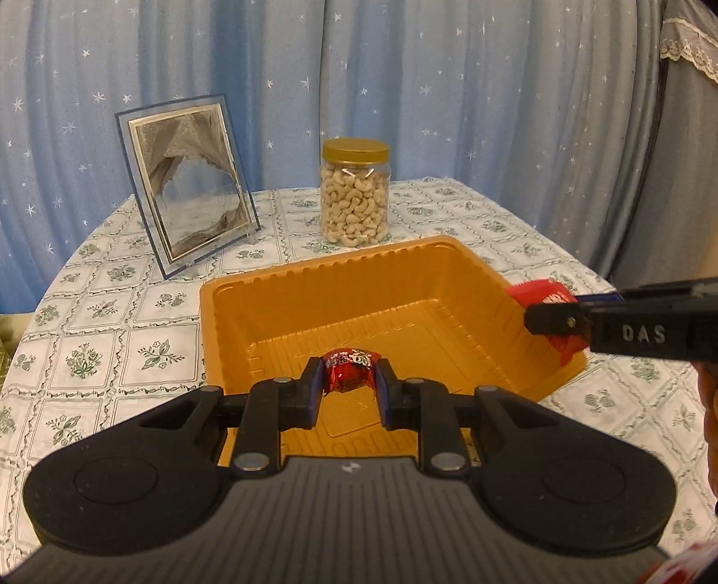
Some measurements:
If I'm looking through this camera, how far away is the surface at (596, 408)?
24 centimetres
Which is more close to camera, the surface at (343, 184) or the surface at (332, 412)?
the surface at (332, 412)
Distance from camera to the surface at (141, 152) minus distance to the surface at (536, 371): what is it?
7 centimetres
distance from the surface at (536, 371) to the surface at (141, 152)?
47 centimetres
Give me the depth of the surface at (237, 372).
24 centimetres
